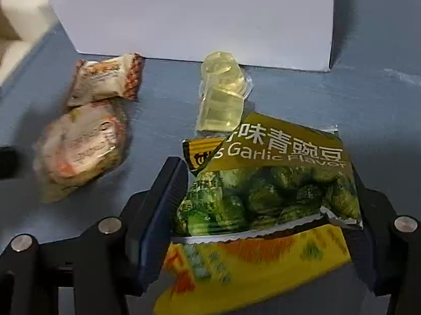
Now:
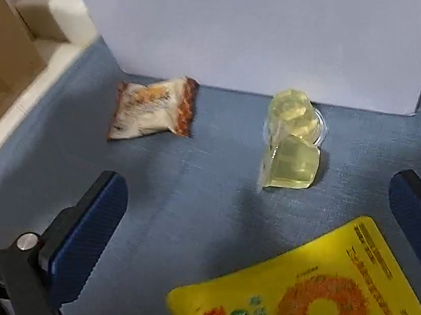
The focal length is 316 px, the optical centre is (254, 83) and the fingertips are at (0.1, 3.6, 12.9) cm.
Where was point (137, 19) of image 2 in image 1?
[90, 2]
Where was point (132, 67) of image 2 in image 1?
[85, 47]
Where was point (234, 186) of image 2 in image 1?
[176, 134]
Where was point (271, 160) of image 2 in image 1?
[202, 107]
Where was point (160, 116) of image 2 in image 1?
[110, 83]
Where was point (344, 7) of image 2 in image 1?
out of view
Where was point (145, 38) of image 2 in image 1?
[97, 19]
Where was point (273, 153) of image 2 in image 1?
[203, 100]
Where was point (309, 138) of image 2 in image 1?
[236, 91]
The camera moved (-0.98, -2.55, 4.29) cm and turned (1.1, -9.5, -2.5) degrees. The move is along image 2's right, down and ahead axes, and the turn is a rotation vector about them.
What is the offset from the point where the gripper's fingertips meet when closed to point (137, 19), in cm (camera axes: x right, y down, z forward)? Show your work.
Match in image 1: (90, 2)
Lens distortion: too large to triangulate
Depth by eye ≈ 24.1 cm
Right of the camera ≈ -9.5 cm
Down from the camera ≈ -5.2 cm
From the fingertips = (right, down, depth) − fingertips = (-9.5, -5.2, 24.1) − (0.1, 3.6, 12.9) = (-9.6, -8.8, 11.2) cm
Is that point where the fingertips would close? no
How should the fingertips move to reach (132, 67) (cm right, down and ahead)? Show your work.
Match in image 1: (85, 47)
Lens distortion: too large to triangulate
Depth by eye ≈ 30.1 cm
Right of the camera ≈ -12.3 cm
Down from the camera ≈ -1.6 cm
From the fingertips = (right, down, depth) − fingertips = (-12.3, -1.6, 30.1) − (0.1, 3.6, 12.9) = (-12.4, -5.2, 17.2) cm
Is that point where the fingertips would close? no
